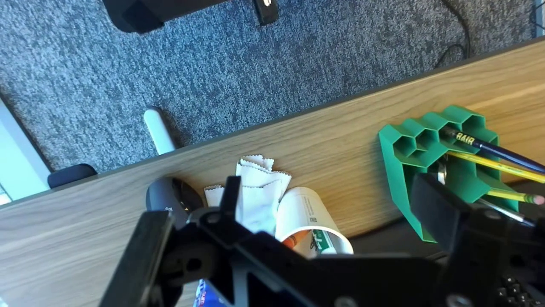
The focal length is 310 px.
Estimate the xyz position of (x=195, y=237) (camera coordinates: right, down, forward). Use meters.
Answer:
(-0.027, 0.030, 0.112)

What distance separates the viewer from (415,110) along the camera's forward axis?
0.379 meters

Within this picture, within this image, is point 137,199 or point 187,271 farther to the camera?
point 137,199

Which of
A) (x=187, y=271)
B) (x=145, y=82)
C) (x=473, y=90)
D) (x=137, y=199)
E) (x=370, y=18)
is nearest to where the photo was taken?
(x=187, y=271)

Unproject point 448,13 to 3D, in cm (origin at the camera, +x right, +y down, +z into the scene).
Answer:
(57.6, -45.5, 101.5)

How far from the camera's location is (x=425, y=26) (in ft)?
3.375

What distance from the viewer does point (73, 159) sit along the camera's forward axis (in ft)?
3.941

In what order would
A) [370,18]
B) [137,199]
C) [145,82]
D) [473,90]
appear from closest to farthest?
[473,90], [137,199], [370,18], [145,82]

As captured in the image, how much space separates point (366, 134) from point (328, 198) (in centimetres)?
10.2

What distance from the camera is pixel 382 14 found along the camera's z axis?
1021mm

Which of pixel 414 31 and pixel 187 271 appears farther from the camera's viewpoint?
pixel 414 31

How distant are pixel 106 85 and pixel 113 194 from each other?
0.829 m

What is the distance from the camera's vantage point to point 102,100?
3.679 ft

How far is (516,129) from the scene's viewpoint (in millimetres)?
393

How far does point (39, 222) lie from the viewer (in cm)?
43.5

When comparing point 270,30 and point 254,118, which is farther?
point 254,118

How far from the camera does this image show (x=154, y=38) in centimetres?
104.6

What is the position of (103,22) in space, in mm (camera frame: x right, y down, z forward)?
(-549, -427, 1022)

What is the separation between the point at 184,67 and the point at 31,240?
0.769 m

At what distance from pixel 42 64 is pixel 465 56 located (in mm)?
1437

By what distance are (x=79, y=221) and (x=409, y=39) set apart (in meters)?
1.061

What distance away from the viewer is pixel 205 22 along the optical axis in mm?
1032

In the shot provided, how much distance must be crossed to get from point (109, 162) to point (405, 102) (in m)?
1.159
